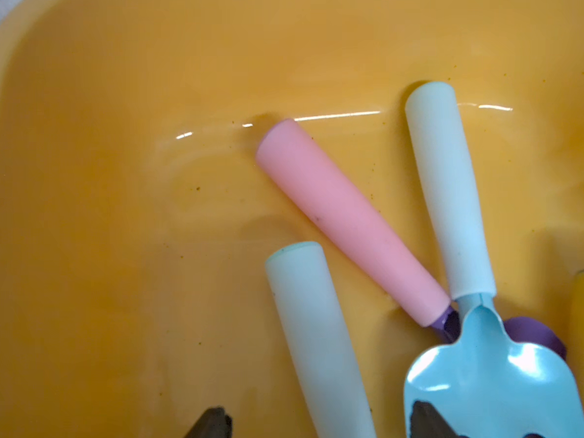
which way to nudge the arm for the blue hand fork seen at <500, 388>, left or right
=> right
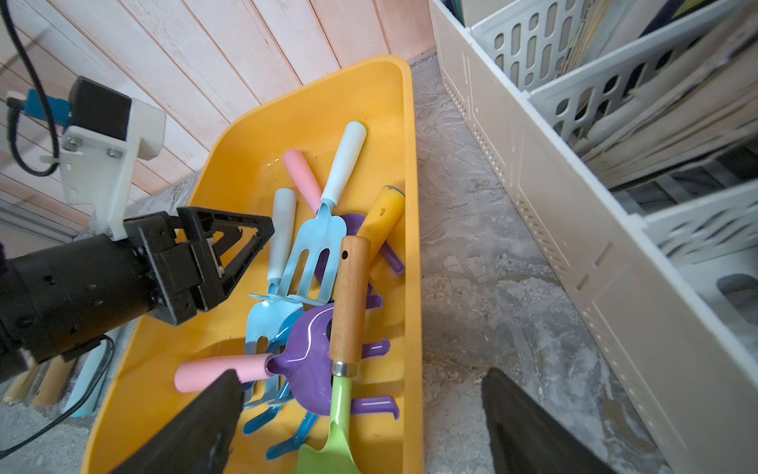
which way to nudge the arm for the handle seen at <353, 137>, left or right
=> left
